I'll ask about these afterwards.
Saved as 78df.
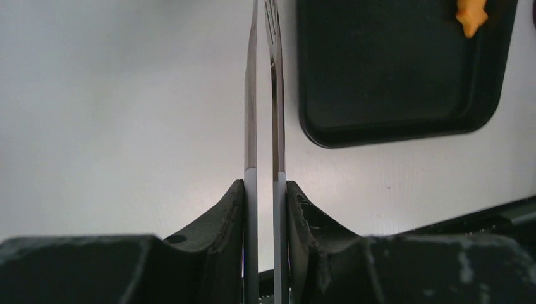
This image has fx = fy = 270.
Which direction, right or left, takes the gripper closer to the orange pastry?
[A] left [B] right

[B] right

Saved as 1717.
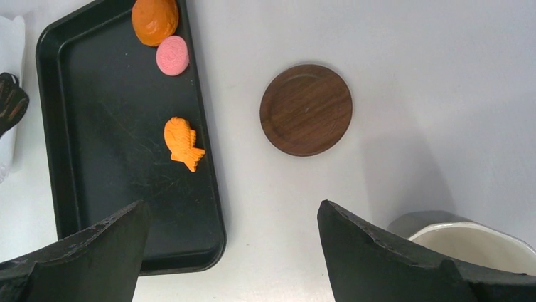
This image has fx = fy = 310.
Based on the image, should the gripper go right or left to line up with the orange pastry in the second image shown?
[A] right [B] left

[B] left

